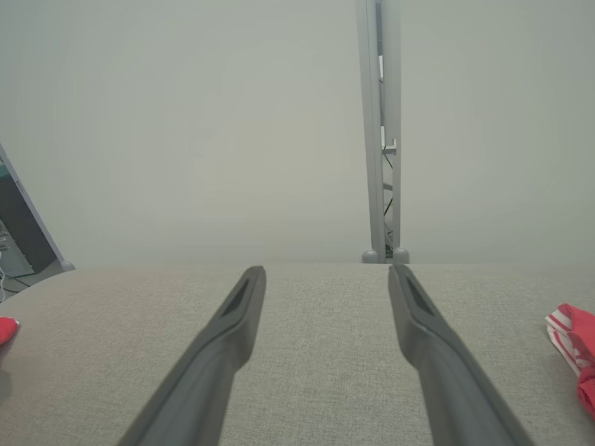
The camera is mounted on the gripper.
Between the spot at pixel [108, 152] and the spot at pixel [310, 355], the one lying at greater depth is the spot at pixel [108, 152].
Looking through the camera, the spot at pixel [449, 152] is about 62.5 centimeters away.
Measured in 3D, the distance from the spot at pixel [310, 355] to the spot at pixel [203, 34] is 65.2 centimeters.
The camera's distance to the spot at pixel [44, 55] is greater than its distance to the spot at pixel [101, 291] by 22.7 centimeters.
